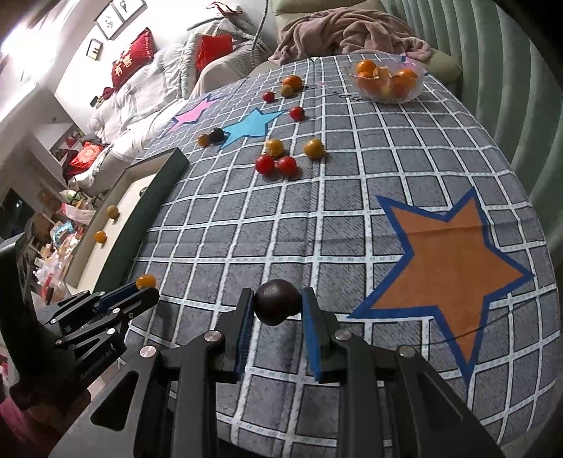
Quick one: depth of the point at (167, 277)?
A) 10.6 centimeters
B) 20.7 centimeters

B

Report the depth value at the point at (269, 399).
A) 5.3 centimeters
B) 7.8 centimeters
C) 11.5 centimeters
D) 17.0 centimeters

C

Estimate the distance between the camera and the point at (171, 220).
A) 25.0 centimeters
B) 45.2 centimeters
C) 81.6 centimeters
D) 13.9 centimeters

A

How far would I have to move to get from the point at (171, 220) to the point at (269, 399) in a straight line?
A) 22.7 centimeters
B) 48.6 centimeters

A

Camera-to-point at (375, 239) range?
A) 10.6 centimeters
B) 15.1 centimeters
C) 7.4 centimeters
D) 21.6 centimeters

B

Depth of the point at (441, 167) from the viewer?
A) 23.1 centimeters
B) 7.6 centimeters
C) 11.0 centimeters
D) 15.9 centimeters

D

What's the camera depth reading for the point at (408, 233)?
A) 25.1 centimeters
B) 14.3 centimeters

B

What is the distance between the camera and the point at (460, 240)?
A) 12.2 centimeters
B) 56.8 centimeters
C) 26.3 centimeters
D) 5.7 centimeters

A

